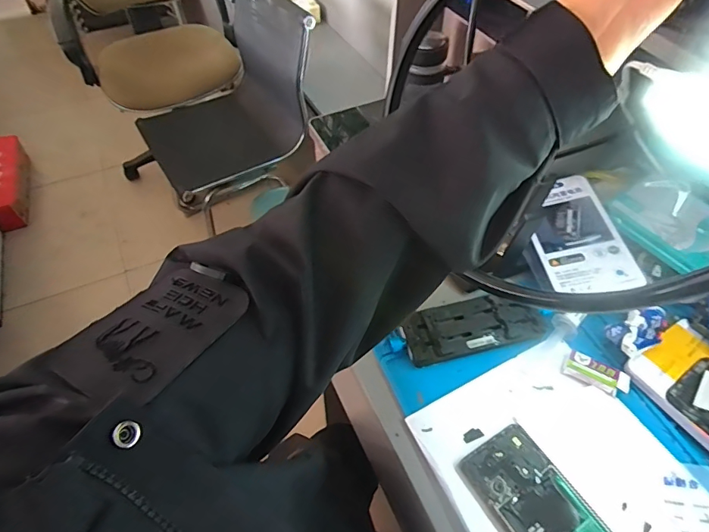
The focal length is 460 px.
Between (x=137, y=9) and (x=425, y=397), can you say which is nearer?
(x=425, y=397)

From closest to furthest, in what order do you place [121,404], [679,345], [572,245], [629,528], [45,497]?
[45,497]
[121,404]
[629,528]
[679,345]
[572,245]

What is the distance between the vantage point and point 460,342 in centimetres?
49.0

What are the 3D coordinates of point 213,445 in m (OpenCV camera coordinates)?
(-0.069, 0.087, 0.219)

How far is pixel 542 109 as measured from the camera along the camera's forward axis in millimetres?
282

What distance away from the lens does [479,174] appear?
27.8 centimetres

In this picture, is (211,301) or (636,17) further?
(636,17)

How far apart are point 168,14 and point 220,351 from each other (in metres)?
2.463

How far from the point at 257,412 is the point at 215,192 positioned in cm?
110.3

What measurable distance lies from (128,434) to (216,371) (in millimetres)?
47

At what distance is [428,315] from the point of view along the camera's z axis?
50.4cm

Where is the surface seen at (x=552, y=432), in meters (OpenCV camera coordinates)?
(0.192, 0.161, 0.451)

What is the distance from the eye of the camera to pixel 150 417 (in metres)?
0.198

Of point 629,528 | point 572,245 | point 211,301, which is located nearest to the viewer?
point 211,301

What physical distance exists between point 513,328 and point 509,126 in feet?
0.920

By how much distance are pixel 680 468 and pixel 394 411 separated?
0.856 feet

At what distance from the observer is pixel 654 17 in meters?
0.293

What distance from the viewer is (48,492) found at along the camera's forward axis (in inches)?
6.13

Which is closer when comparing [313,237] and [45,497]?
[45,497]

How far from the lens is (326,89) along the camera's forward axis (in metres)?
1.768

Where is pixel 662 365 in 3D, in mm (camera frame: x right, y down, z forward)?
(308, 100, 470)

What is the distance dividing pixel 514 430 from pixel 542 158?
10.72 inches

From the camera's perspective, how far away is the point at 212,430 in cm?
21.9
